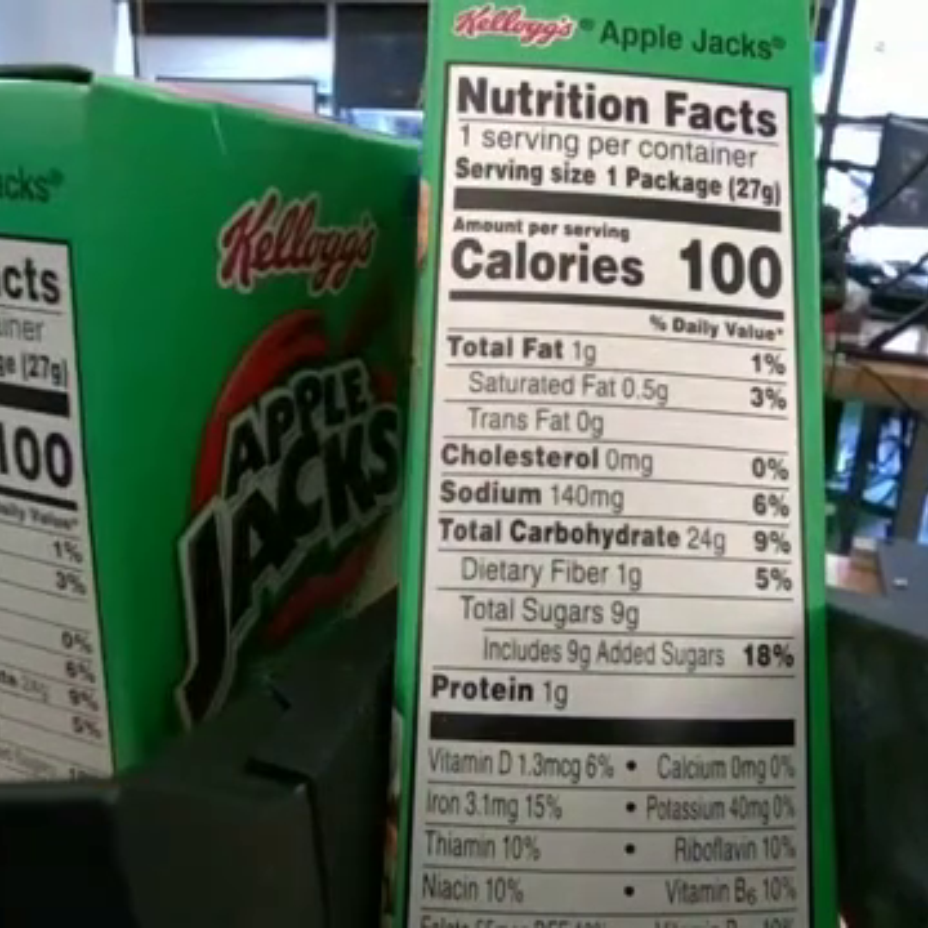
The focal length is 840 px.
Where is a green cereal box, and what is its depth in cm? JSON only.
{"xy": [612, 795], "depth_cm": 7.8}
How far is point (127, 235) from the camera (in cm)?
8.1
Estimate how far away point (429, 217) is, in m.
0.09
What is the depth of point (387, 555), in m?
0.14
